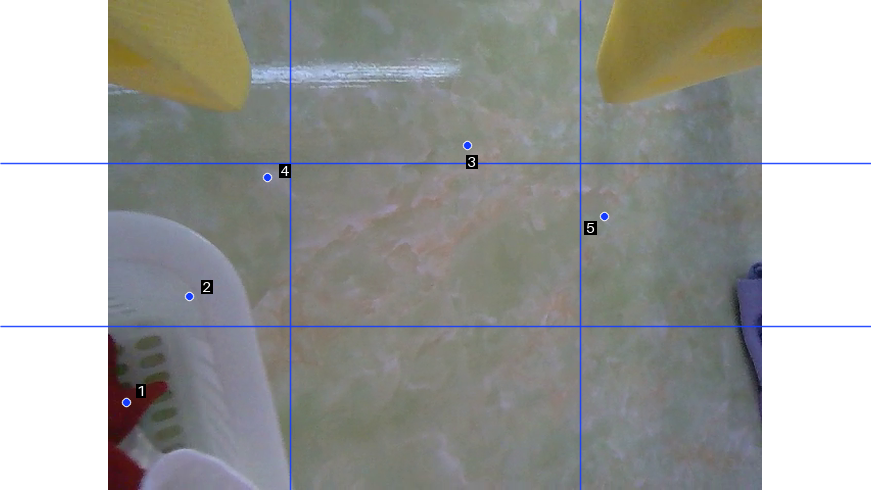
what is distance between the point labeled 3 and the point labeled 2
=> 0.216 m
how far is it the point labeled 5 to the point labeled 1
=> 0.346 m
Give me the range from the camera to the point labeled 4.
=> 0.239 m
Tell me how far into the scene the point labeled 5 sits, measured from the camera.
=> 0.347 m
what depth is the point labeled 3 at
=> 0.297 m
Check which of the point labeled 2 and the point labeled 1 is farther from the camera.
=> the point labeled 1
